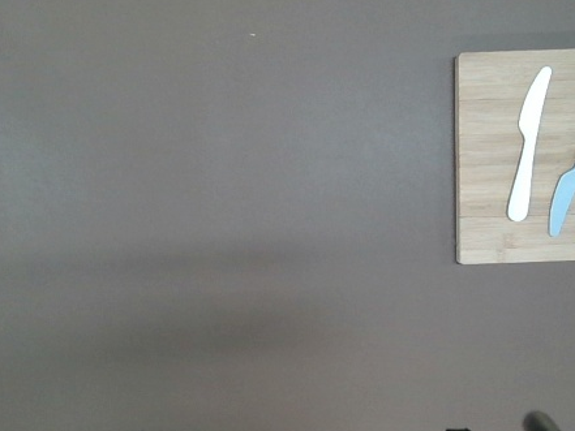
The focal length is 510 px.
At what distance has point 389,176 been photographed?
1.919 ft

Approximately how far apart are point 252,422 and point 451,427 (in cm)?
24.9

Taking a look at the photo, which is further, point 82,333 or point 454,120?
point 82,333

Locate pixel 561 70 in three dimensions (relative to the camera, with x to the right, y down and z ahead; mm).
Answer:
(307, -163, 552)

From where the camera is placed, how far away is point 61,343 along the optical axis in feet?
2.049

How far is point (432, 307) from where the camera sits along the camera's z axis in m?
0.590

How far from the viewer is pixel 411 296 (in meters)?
0.591

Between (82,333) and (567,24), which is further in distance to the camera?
(82,333)

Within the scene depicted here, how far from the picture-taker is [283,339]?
1.983 ft

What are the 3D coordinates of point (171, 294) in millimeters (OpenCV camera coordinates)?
(-138, 96, 611)

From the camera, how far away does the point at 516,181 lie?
0.562 metres

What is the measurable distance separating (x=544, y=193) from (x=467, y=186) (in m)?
0.090

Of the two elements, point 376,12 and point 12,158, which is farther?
point 12,158

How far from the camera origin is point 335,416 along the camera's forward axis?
1.987 ft

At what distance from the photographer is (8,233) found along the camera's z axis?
621 millimetres

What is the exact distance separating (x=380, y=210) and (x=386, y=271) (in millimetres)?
73

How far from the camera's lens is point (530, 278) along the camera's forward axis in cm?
57.9

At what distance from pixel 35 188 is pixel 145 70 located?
7.40 inches

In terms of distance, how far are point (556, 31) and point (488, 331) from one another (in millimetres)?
355

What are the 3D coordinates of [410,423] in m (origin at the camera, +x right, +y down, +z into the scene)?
(0.152, 0.260, 0.599)

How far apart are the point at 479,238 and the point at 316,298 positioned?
0.669 feet
